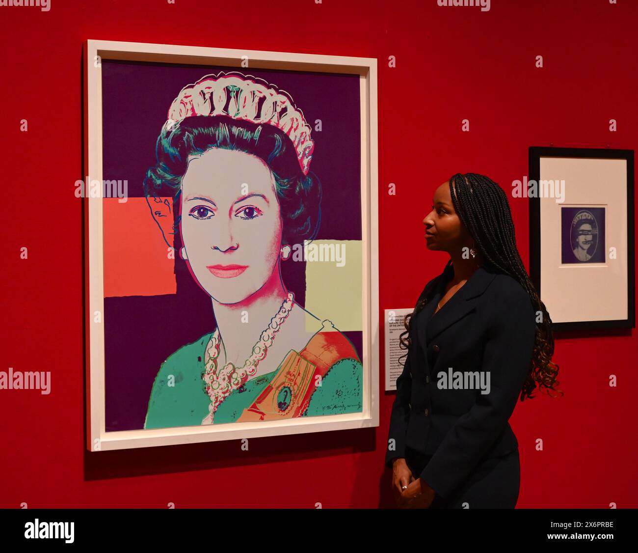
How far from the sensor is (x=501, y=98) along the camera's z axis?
2107mm

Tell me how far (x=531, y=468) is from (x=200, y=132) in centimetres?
152

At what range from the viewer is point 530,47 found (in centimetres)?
213

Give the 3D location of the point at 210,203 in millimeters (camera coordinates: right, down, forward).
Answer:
(-309, -209, 1838)

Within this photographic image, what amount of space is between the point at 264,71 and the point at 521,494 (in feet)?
5.20

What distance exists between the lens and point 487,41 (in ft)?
6.84

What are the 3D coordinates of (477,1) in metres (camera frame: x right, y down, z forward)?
(0.51, -0.88, 2.08)

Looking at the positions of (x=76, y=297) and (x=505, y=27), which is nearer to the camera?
(x=76, y=297)

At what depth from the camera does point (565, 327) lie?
7.11 feet

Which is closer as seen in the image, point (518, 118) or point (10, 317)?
point (10, 317)

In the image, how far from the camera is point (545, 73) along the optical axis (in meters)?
2.15

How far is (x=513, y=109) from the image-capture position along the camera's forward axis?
212cm

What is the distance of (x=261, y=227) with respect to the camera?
1.88 meters

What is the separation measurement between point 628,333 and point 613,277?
21cm

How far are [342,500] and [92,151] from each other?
4.14 ft

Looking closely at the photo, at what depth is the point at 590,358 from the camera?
2.22 meters

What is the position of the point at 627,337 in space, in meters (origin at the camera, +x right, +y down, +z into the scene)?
(1.08, 0.21, 2.25)

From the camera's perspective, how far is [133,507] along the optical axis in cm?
181

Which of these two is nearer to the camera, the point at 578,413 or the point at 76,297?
the point at 76,297

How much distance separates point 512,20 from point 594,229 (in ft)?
2.44

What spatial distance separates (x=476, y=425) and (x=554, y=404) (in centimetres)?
83
